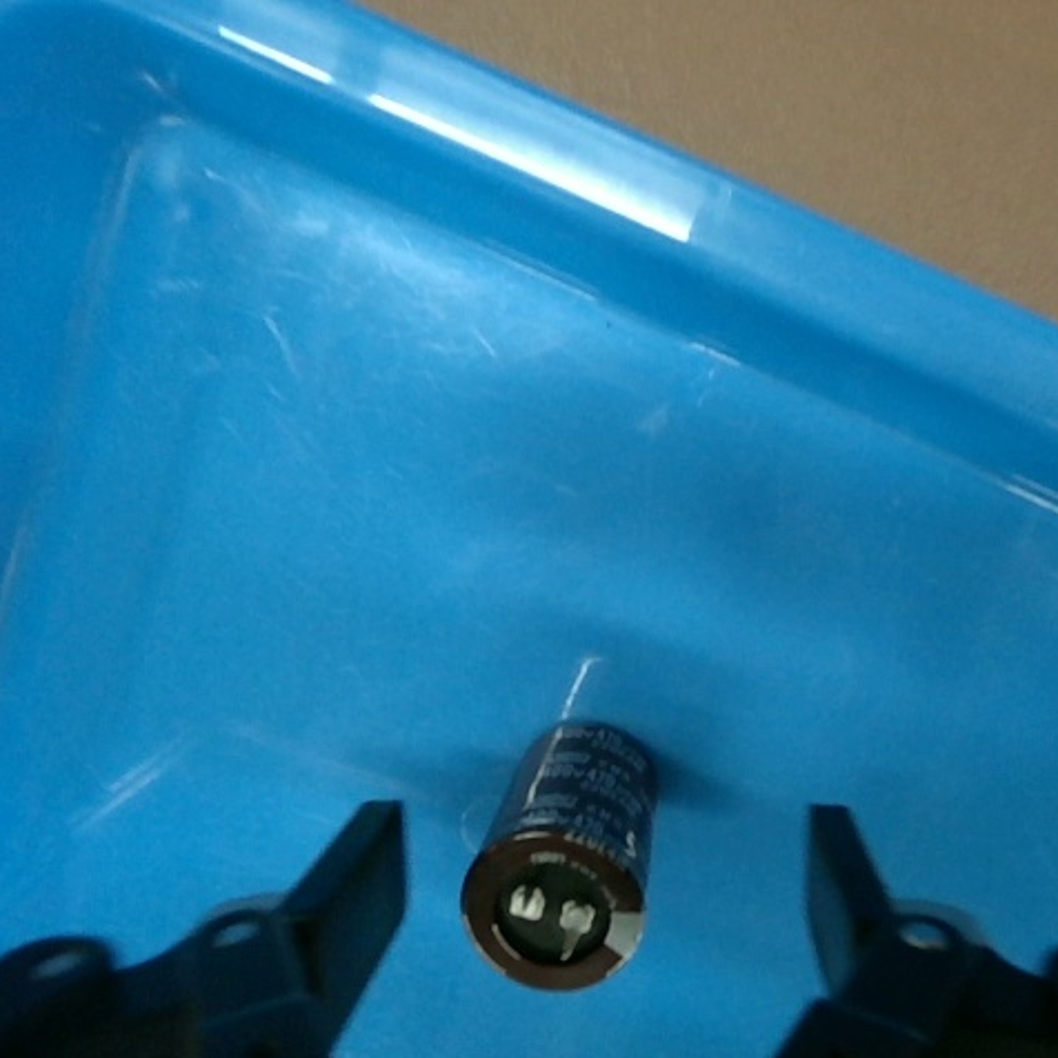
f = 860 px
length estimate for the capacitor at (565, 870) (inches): 2.0
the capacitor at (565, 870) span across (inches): 1.1
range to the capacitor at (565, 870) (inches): 5.4
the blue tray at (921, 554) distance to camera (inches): 6.5
